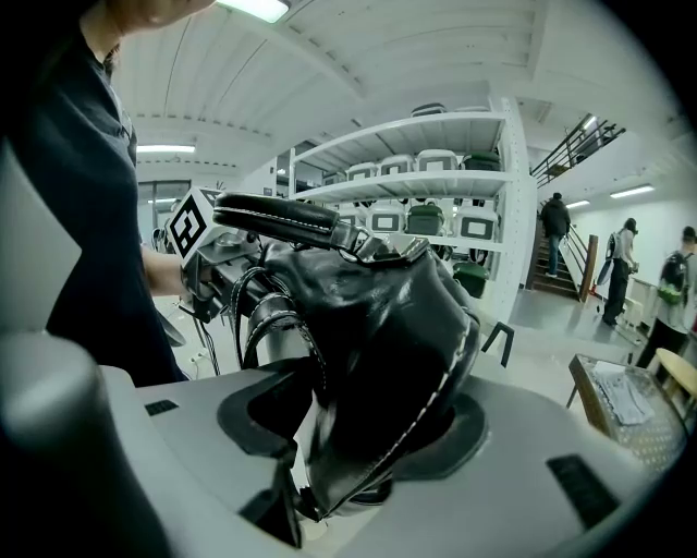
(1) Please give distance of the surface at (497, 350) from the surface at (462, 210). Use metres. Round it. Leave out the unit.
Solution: 1.01
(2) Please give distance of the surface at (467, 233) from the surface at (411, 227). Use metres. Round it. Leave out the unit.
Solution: 0.45
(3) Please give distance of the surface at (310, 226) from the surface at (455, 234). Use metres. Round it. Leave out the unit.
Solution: 1.33
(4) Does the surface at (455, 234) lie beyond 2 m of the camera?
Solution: no
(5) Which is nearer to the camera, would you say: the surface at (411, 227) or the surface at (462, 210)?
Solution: surface at (462, 210)
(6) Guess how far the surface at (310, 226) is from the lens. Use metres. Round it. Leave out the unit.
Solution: 0.10
